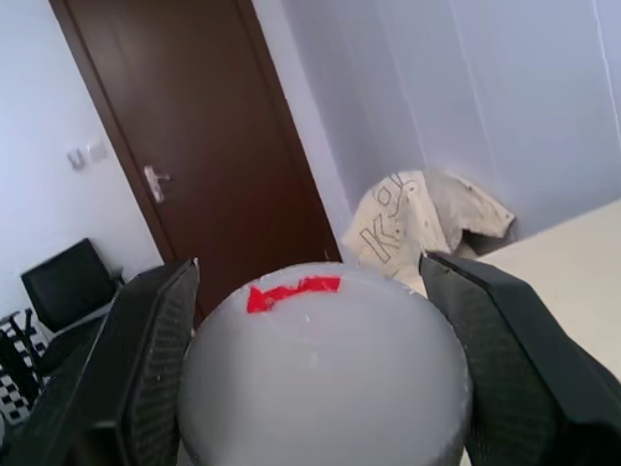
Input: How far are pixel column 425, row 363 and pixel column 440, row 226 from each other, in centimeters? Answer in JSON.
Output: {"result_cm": 125.0}
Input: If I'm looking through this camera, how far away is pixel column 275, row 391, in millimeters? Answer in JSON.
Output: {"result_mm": 74}
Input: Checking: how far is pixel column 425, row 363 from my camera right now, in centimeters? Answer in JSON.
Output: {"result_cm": 7.8}
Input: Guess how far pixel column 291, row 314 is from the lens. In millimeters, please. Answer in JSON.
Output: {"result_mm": 84}
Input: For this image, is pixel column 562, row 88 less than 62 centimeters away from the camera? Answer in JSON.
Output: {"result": false}
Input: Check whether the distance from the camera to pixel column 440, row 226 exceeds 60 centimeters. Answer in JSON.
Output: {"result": true}
